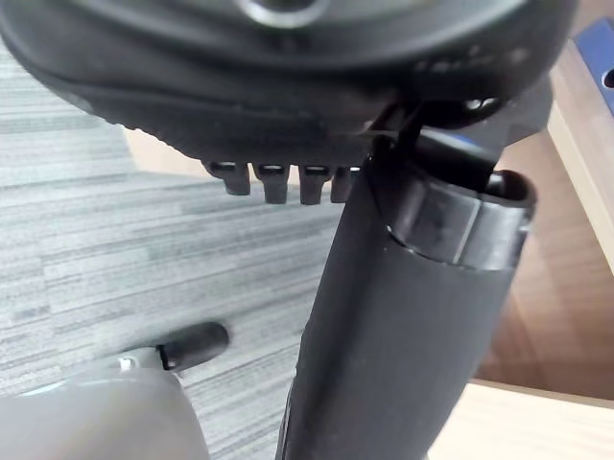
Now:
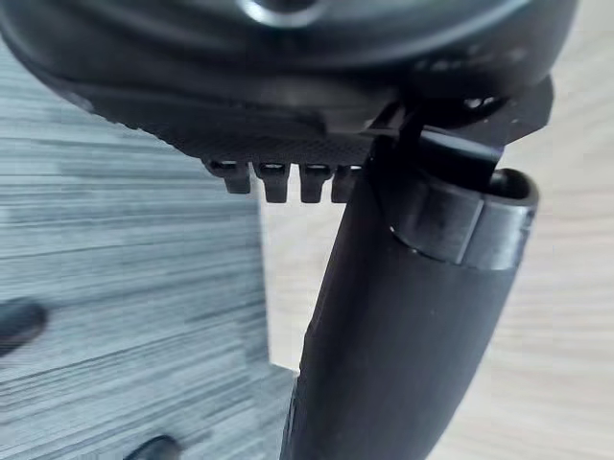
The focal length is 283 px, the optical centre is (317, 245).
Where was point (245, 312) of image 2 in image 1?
hidden
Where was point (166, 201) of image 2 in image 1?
[265, 223]
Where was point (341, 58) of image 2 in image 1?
on the gripper
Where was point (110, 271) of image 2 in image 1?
[229, 292]
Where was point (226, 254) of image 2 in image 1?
[322, 266]
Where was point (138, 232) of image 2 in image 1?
[246, 254]
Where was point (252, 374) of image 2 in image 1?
hidden
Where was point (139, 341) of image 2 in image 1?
[259, 354]
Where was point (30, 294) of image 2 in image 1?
[170, 318]
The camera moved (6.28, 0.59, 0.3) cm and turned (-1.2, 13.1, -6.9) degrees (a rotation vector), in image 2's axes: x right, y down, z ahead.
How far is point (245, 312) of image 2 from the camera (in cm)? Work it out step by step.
Match in image 1: hidden, so can't triangulate
Depth ≈ 64.9 cm
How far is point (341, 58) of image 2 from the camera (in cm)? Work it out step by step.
Match in image 1: it moves with the camera, so can't triangulate
Depth ≈ 4.4 cm
